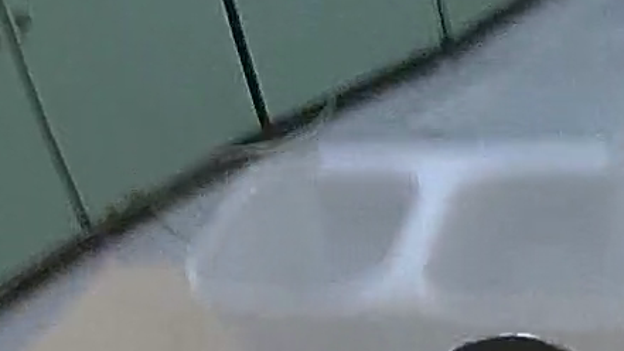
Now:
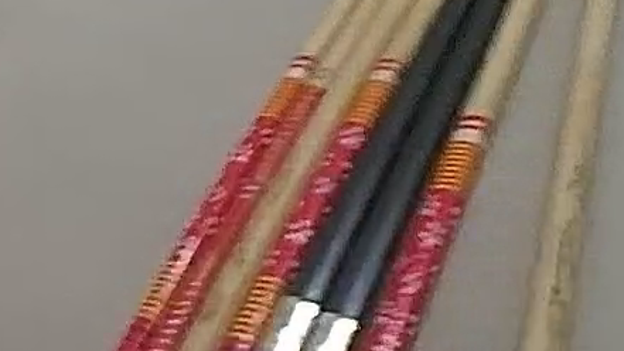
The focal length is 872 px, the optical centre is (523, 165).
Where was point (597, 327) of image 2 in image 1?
out of view
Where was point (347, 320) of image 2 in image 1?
out of view
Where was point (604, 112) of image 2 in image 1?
out of view
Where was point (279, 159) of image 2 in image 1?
out of view
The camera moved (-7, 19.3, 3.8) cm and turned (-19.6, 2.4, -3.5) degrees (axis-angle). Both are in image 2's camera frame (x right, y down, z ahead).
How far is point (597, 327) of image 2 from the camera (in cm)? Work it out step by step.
Same point in image 1: out of view, so can't triangulate
Estimated depth ≈ 13.4 cm
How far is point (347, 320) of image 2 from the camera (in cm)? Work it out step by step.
Same point in image 1: out of view, so can't triangulate
Estimated depth ≈ 13.4 cm
